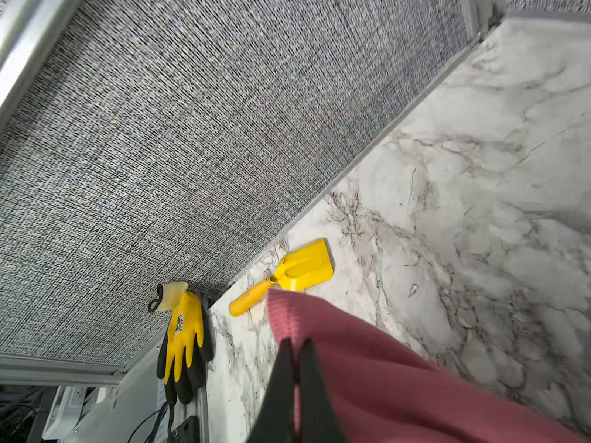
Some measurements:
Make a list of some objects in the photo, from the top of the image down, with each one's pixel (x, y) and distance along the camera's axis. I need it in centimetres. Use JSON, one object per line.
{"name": "yellow toy shovel", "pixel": [310, 265], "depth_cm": 37.1}
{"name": "yellow black glove", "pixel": [186, 346], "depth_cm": 44.8}

